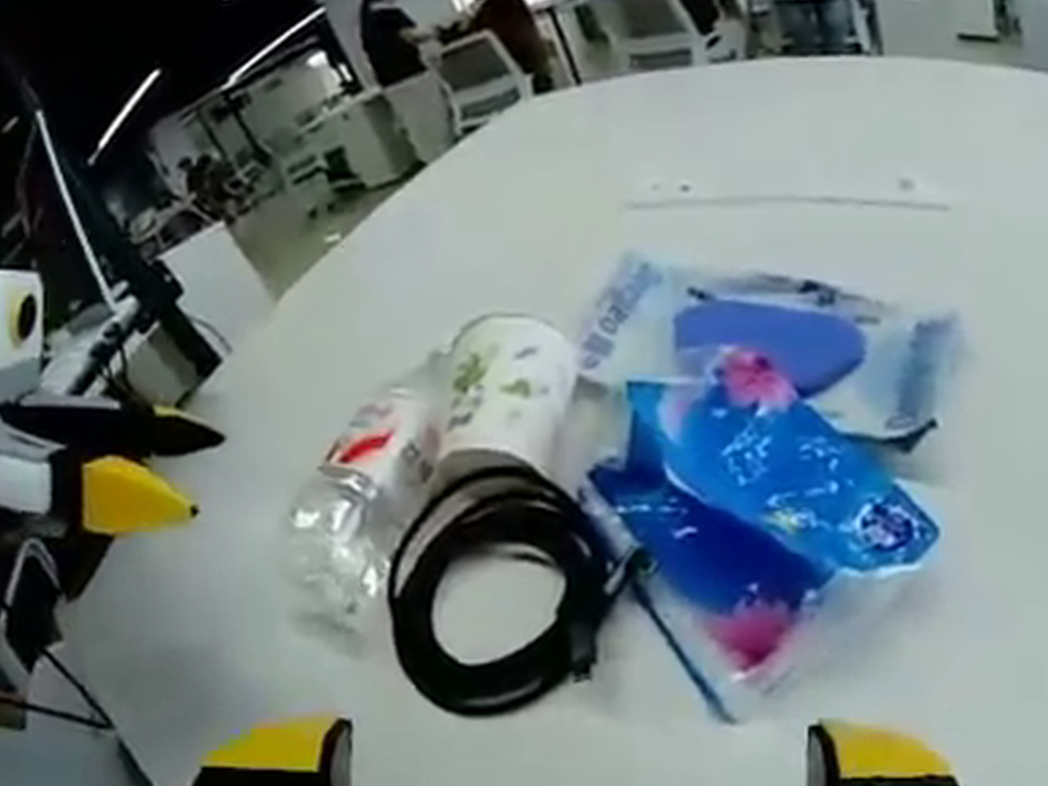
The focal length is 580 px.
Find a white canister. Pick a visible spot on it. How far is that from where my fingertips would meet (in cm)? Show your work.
Where the fingertips would meet: at (622, 711), depth ≈ 12.8 cm
White canister: at (511, 364), depth ≈ 27.2 cm
Forward = object depth − fingertip depth = 27.2 − 12.8 = 14.4 cm
Right of the fingertips ≈ -4.1 cm
Down from the fingertips ≈ -10.9 cm
Straight-line distance = √(forward² + right² + down²) = √(14.4² + (-4.1)² + (-10.9)²) = 18.5 cm
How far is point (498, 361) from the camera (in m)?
0.272
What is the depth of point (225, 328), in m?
1.790
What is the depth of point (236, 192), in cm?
455.4
